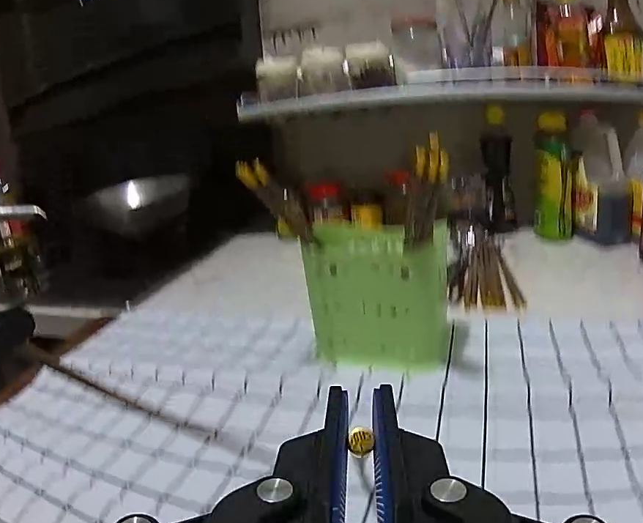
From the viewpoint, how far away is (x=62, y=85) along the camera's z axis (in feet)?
3.400

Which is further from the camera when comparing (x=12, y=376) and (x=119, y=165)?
(x=119, y=165)

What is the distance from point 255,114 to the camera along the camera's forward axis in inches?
32.11

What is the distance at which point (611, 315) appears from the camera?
480 mm

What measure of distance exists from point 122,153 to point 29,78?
0.444 meters

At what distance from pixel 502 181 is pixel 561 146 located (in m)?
0.135

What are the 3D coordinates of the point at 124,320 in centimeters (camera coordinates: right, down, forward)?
(-31.1, 8.8, 65.8)

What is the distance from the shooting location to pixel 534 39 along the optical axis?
69.0 cm

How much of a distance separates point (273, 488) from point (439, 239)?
364mm

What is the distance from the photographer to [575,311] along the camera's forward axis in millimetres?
507

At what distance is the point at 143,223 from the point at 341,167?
0.419 meters

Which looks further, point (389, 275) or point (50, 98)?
point (50, 98)

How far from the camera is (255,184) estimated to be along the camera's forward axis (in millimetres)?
394

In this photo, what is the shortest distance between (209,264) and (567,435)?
28.56 inches

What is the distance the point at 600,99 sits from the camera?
26.93 inches

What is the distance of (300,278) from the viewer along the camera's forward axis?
2.454ft

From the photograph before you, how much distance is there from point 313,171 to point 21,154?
97.6cm

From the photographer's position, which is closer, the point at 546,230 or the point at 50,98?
the point at 546,230

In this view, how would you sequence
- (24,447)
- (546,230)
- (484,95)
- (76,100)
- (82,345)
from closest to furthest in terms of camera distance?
1. (24,447)
2. (82,345)
3. (484,95)
4. (546,230)
5. (76,100)

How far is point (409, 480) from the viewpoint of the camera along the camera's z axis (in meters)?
0.081

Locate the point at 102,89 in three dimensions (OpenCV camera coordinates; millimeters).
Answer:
(-569, -446, 1007)

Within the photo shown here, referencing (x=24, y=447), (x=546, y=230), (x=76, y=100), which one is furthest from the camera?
(x=76, y=100)

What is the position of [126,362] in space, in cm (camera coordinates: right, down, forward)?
(-24.5, 12.1, 51.7)
